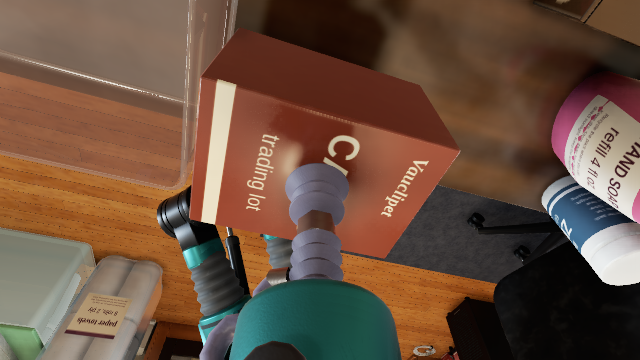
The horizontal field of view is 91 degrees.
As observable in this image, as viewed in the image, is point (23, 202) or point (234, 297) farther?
point (23, 202)

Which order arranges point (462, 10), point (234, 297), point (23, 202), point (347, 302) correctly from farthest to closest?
point (23, 202)
point (234, 297)
point (462, 10)
point (347, 302)

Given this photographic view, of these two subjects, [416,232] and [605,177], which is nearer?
[605,177]

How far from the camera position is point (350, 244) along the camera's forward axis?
145mm

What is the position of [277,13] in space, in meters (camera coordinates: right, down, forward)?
(-0.025, -0.097, 0.185)

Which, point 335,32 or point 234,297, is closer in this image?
point 335,32

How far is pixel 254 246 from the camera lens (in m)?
1.44

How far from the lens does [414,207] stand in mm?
131

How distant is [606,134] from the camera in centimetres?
18.7

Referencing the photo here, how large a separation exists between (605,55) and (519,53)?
0.06 m

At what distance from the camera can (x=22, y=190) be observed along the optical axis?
1.22 meters

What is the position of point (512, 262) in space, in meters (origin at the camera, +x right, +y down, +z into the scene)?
(0.915, 0.392, 1.503)

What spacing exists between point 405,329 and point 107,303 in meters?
1.58

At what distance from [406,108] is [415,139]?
0.076 ft

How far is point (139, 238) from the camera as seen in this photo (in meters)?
1.40

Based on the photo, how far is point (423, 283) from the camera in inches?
63.73

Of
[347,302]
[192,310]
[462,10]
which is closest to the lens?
[347,302]

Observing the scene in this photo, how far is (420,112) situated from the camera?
130mm

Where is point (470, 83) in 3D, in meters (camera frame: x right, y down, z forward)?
(0.101, -0.065, 0.212)

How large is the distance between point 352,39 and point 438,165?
0.11 metres

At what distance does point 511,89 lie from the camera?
0.21m

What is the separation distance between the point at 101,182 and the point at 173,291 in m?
0.74

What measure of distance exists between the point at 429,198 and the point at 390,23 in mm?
1137
